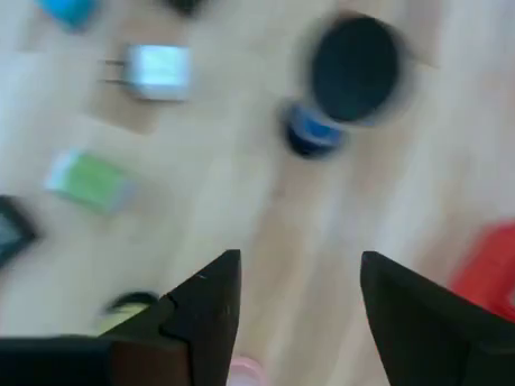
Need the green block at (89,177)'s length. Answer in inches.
I'd say 2.1 inches.
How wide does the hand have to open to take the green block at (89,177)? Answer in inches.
roughly 1.2 inches
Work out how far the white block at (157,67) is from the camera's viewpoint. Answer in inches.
It's roughly 8.5 inches from the lens.
